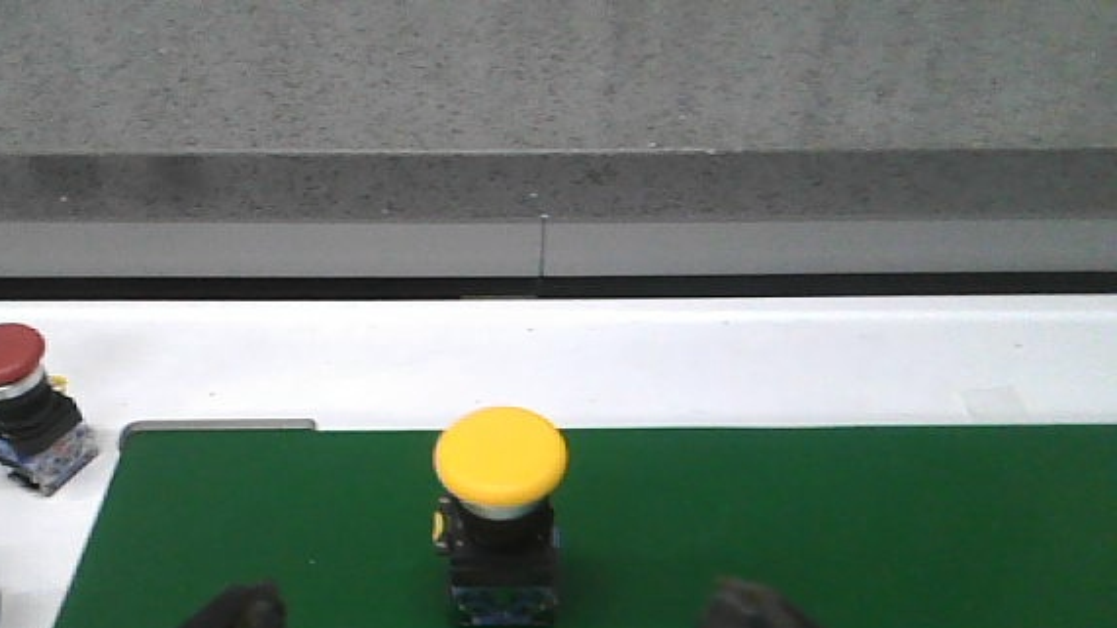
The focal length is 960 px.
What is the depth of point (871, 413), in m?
0.478
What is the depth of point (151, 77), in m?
0.537
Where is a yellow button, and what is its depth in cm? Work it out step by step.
Pixel: (501, 458)
Endpoints: (435, 457), (566, 457)
Size in pixels = 566 − 435 = 131 px
True size ≈ 3.9 cm
Depth = focal length × true size ÷ size in pixels = 960 × 3.9 ÷ 131 = 28.6 cm
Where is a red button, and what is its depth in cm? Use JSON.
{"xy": [2, 353], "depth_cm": 41.1}
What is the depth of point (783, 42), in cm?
55.3
